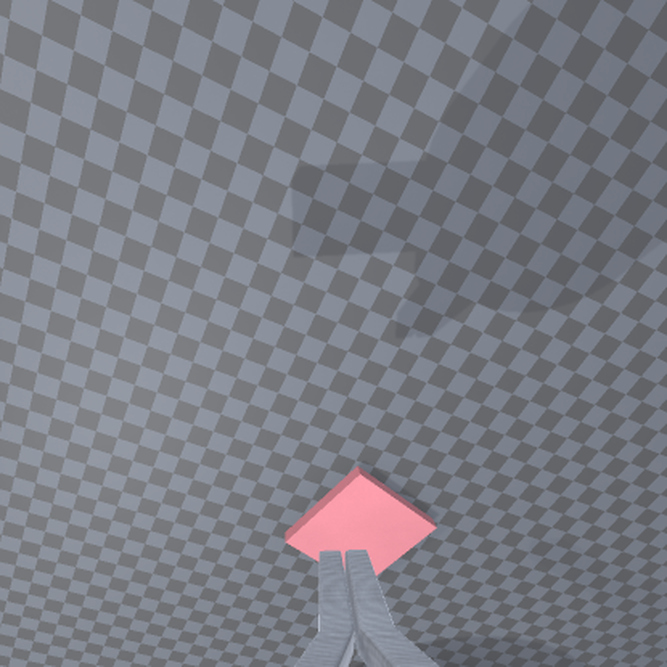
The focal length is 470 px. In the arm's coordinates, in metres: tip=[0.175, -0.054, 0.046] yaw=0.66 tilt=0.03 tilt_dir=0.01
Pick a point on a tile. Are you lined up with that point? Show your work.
Tile: at (360, 523)
Going straight down, the gripper lands at: (314, 419)
Gap right in the picture ≈ 0.020 m
Gap up in the picture ≈ -0.050 m
Picture right, in the arm's axes = (cos(yaw), sin(yaw)) = (cos(0.66), sin(0.66)) = (0.790, 0.613)
Picture up, in the arm's axes = (-sin(yaw), cos(yaw)) = (-0.613, 0.790)
Move = gap right × picture right + gap up × picture up = 0.020 × (0.790, 0.613) + (-0.050) × (-0.613, 0.790) = (0.046, -0.027) m
Goal = tip + move = (0.175, -0.054) + (0.046, -0.027) = (0.221, -0.081) m
Length of the move = √(0.046² + (-0.027)²) = 0.053 m
Lined up (within 0.02 m)? 0.053 ≥ 0.02, so no
